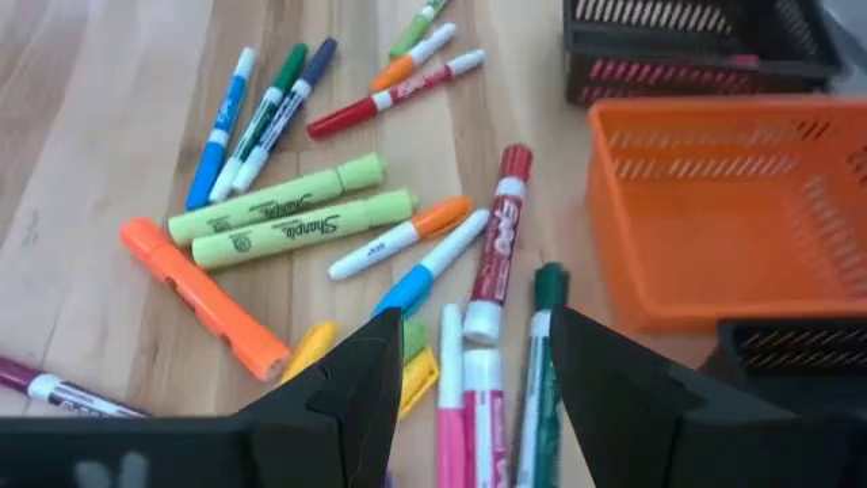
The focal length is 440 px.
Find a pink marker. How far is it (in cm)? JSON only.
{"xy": [482, 377], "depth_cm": 19.6}
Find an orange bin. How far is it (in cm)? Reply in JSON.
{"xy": [726, 190], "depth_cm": 26.0}
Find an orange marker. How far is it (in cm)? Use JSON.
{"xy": [260, 350], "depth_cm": 20.2}
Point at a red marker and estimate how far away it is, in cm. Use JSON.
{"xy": [362, 110], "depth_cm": 28.1}
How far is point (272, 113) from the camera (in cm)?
28.3
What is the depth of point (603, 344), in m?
0.082
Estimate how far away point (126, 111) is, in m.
0.292
